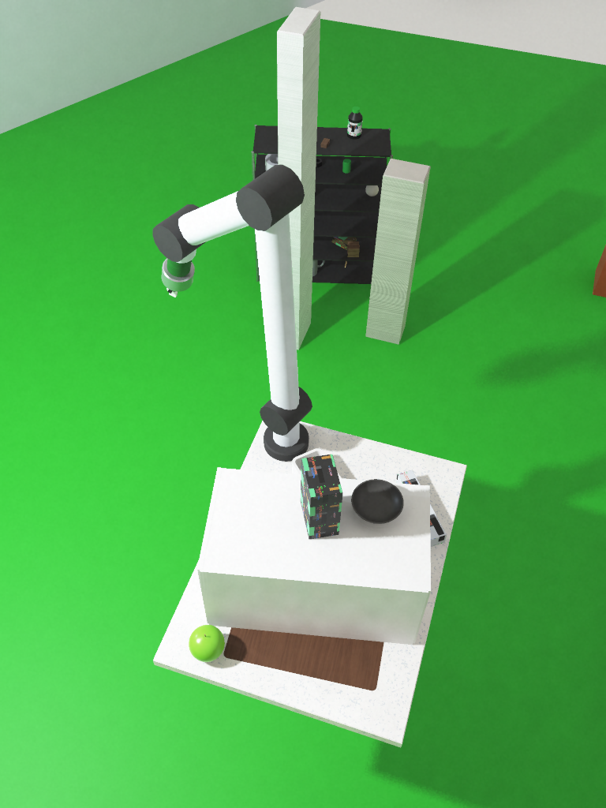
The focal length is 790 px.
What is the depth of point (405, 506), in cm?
172.9
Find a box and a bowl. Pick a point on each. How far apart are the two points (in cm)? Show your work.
Box: at (320, 496), depth ≈ 155.0 cm
Bowl: at (377, 501), depth ≈ 173.1 cm
Difference across the image ≈ 13.3 cm
Depth difference = 173.1 - 155.0 = 18.1 cm
Total distance = √(difference across the image² + depth difference²) = √(13.3² + 18.1²) = 22.5 cm
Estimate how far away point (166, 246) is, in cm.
179.3
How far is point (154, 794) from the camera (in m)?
2.264
